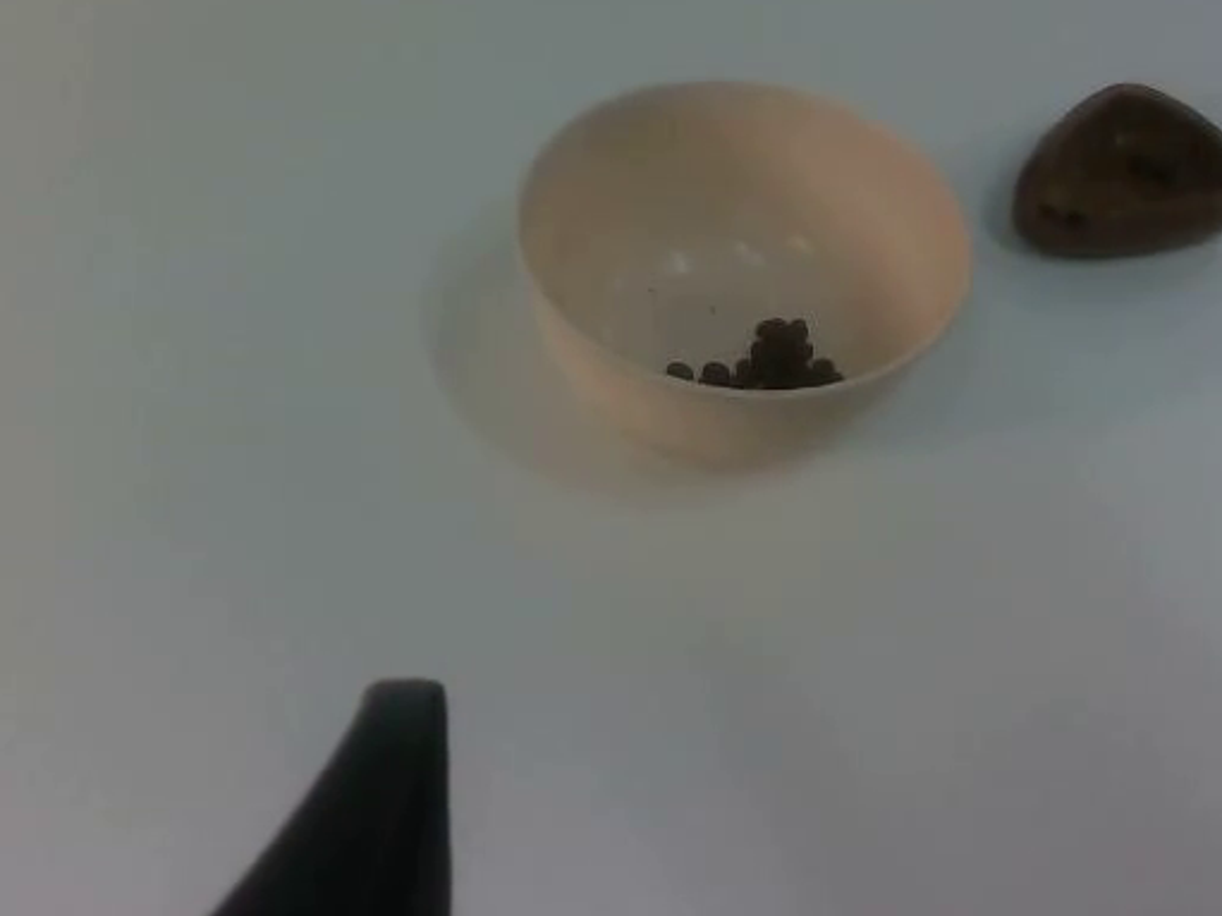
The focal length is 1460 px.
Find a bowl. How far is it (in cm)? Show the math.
Position in the image: (697, 211)
Endpoints: (558, 365), (911, 144)
Size in pixels = sqrt((911 - 558)^2 + (365 - 144)^2) = 416 px
Actual size ≈ 14.3 cm
Depth = focal length * actual size / size in pixels = 1460 * 14.3 / 416 = 50.2 cm
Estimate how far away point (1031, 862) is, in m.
0.408
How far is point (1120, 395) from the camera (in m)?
0.518
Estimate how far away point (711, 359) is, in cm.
52.2
